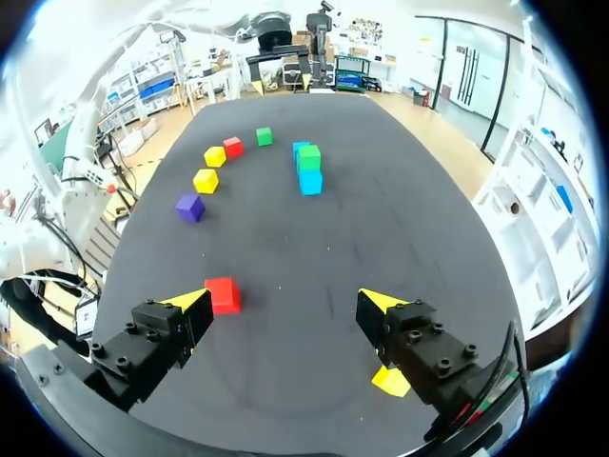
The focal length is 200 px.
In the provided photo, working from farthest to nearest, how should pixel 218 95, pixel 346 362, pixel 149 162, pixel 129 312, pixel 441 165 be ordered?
pixel 218 95, pixel 149 162, pixel 441 165, pixel 129 312, pixel 346 362

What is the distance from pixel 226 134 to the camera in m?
0.467

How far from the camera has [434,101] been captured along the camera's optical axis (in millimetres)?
2904

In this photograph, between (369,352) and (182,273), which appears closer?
(369,352)

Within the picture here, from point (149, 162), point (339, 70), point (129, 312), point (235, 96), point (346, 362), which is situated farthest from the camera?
point (339, 70)

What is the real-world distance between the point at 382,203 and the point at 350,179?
7.0cm

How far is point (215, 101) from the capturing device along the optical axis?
2.356 metres

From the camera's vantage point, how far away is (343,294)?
0.207 m

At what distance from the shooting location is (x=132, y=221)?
28.9 centimetres

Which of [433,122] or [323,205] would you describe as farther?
[433,122]

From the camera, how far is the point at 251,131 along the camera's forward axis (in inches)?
18.32

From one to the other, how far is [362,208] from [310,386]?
9.57 inches

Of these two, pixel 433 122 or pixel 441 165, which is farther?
pixel 433 122

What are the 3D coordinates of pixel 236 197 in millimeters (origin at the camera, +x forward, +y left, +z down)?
(312, 88, -39)

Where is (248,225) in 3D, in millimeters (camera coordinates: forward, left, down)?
(275, 59, 5)

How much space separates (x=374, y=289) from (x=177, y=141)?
58.7cm

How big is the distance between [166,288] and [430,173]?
1.675 ft

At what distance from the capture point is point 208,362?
0.524 ft

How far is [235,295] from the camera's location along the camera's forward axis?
0.192 metres

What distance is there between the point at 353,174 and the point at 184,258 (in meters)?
0.305

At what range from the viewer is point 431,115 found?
2.726 m

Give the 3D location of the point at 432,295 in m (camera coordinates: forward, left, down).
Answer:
(0.193, -0.176, 0.092)

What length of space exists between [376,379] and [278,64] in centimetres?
434.9
